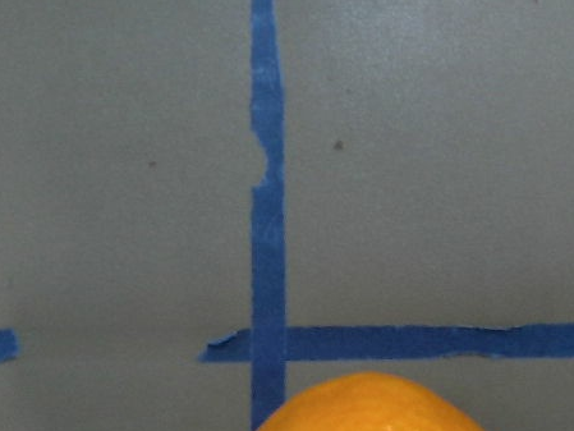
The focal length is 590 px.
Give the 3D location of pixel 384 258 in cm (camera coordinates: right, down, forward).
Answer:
(2.9, 1.3, 17.2)

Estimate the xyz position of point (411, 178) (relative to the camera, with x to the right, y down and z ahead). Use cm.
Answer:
(3.7, -1.1, 17.4)

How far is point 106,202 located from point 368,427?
0.100 m

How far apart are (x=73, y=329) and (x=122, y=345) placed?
0.015 metres

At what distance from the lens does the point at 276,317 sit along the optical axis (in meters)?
0.172

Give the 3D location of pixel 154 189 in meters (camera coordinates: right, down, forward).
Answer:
(-0.039, -0.008, 0.178)

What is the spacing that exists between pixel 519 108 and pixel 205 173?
96 millimetres

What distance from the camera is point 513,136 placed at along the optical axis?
17.3 centimetres

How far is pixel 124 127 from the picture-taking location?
0.180 meters

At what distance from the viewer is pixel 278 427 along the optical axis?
14.3 centimetres

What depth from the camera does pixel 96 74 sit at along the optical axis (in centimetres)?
18.2

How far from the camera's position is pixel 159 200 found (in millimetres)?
178

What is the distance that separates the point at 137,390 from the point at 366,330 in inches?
2.69

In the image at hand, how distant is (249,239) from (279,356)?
0.114 ft

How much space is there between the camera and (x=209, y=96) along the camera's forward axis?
0.180 meters

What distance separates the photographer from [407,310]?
0.170m

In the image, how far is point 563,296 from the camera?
0.168m

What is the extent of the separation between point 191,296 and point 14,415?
61mm
